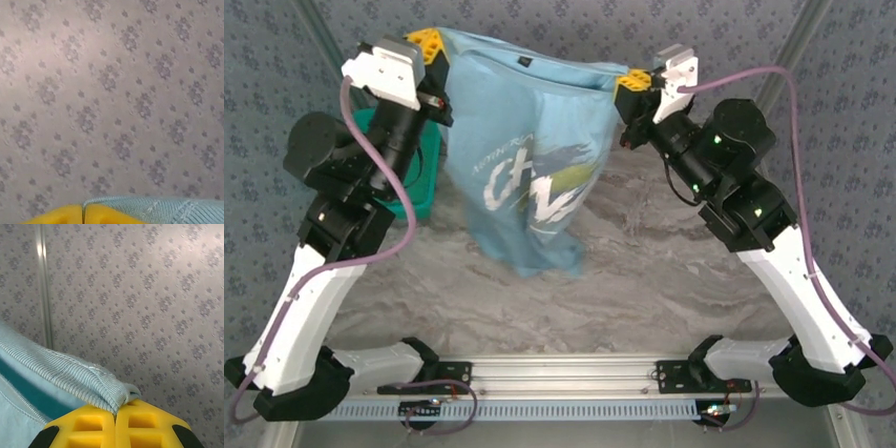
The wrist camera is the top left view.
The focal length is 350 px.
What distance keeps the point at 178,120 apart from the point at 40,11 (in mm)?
331

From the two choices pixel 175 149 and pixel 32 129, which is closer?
pixel 32 129

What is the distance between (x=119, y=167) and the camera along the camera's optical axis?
25.35 inches

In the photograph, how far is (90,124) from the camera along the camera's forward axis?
624 mm

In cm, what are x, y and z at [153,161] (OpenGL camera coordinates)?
(7.7, -9.2, -66.8)

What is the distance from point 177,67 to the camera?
2.250 ft

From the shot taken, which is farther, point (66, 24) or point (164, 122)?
point (164, 122)

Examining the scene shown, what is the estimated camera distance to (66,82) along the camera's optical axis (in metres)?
0.608

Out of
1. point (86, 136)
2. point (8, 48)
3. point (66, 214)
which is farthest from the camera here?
point (86, 136)

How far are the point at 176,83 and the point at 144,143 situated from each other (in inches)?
5.24

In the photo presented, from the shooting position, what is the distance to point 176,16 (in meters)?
0.685

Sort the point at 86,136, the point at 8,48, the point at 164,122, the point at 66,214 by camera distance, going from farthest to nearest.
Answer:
the point at 164,122 > the point at 86,136 > the point at 8,48 > the point at 66,214

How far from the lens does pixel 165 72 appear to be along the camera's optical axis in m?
0.677

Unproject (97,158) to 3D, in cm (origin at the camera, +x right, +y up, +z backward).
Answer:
(-2.7, -8.3, -62.9)

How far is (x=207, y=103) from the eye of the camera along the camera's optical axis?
710mm

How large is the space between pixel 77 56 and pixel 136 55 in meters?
0.115

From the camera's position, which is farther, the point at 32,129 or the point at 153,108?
the point at 153,108

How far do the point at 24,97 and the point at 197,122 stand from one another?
0.343 m

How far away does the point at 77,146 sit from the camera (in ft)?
2.020

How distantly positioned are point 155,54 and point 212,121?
17.8cm

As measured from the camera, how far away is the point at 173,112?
683mm

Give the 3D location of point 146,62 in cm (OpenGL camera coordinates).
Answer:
(6.3, 9.3, -66.2)

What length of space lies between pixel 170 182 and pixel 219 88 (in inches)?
8.40
